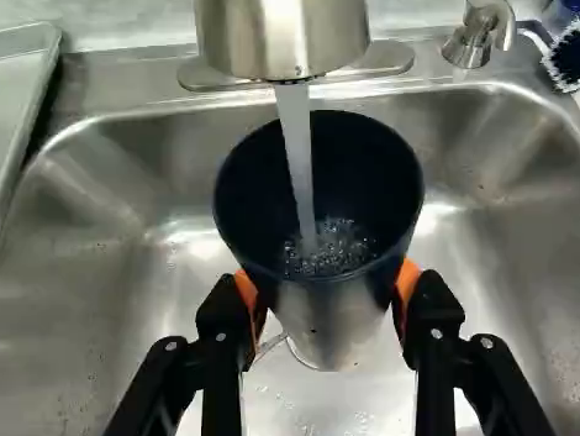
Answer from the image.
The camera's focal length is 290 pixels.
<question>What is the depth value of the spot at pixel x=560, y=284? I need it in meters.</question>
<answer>Maybe 0.281 meters.</answer>
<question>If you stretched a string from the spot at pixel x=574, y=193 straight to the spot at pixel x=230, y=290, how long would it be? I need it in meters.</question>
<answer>Looks like 0.335 meters.</answer>
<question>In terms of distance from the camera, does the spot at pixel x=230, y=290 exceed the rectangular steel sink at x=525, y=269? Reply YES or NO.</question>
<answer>NO.</answer>
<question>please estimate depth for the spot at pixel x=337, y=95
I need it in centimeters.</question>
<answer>I'd say 30.2 centimeters.</answer>
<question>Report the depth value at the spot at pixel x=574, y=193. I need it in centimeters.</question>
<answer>The camera is 25.6 centimeters from the spot at pixel x=574, y=193.</answer>
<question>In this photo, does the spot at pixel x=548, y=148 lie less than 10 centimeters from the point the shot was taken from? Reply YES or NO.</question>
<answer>NO.</answer>
